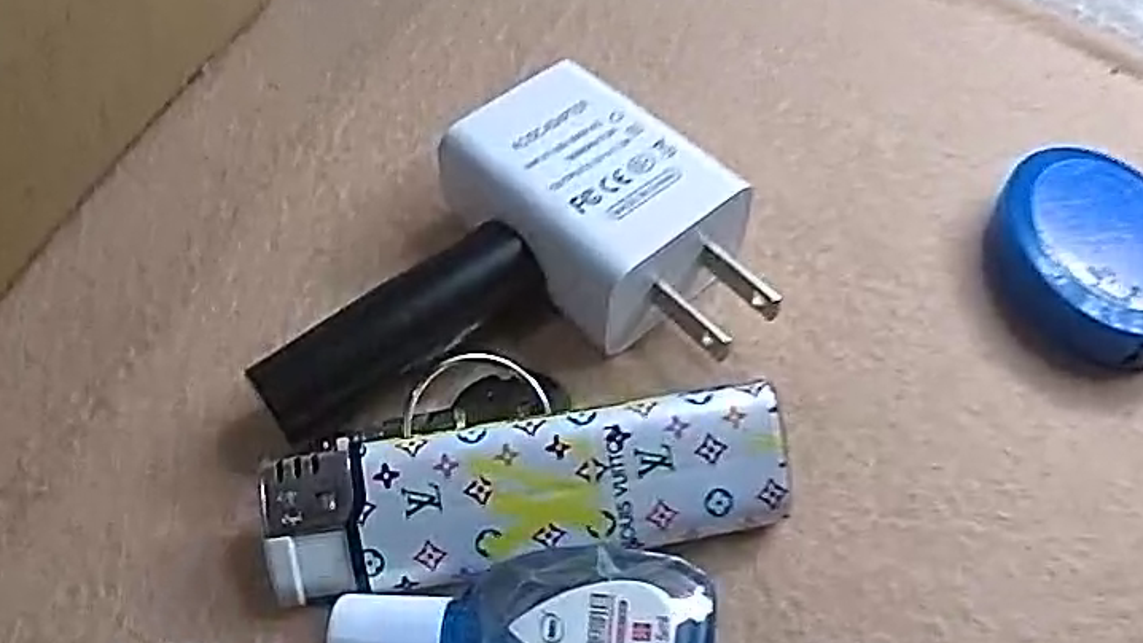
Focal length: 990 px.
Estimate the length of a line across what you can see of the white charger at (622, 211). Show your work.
Real span ≈ 3.7 cm
Edges: (548, 291), (689, 140)
Span in pixels = √((689 - 548)² + (291 - 140)²) = 207 px
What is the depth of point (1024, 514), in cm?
15.3
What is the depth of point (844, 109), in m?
0.20
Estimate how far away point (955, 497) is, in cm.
15.5
